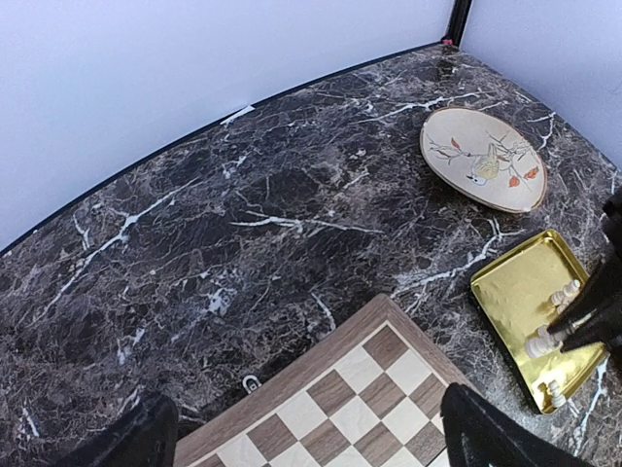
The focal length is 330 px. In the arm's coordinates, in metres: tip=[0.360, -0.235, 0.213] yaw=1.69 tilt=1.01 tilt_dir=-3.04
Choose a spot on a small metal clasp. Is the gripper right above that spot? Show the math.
Small metal clasp: at (251, 384)
Going straight down, the gripper lands at: (306, 425)
Gap right in the image ≈ -0.049 m
Gap up in the image ≈ 0.037 m
Image right, in the arm's axes = (cos(yaw), sin(yaw)) = (cos(1.69), sin(1.69)) = (-0.119, 0.993)
Image up, in the arm's axes = (-sin(yaw), cos(yaw)) = (-0.993, -0.119)
Move = gap right × image right + gap up × image up = -0.049 × (-0.119, 0.993) + 0.037 × (-0.993, -0.119) = (-0.031, -0.053) m
Target = tip + move = (0.360, -0.235) + (-0.031, -0.053) = (0.329, -0.288) m
Length of the move = √((-0.031)² + (-0.053)²) = 0.061 m
Lined up (within 0.02 m)? 0.061 ≥ 0.02, so no
